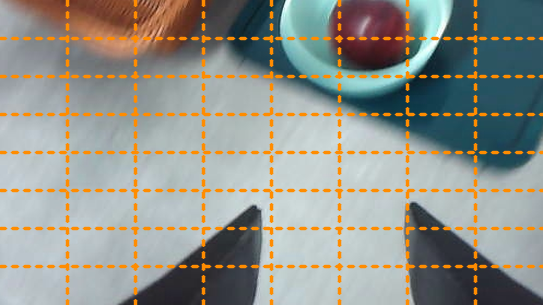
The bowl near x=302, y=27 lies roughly 27.4 centimeters from the fingertips.
